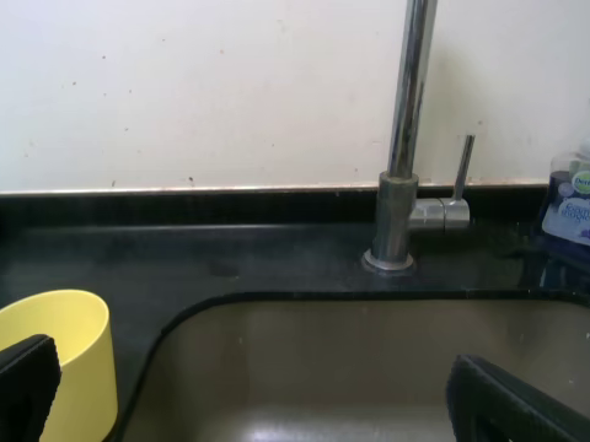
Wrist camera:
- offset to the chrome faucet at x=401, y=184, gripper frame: right by 5.1in, down by 2.6in and forward by 10.7in
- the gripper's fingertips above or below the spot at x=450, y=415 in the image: above
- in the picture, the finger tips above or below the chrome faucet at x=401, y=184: below
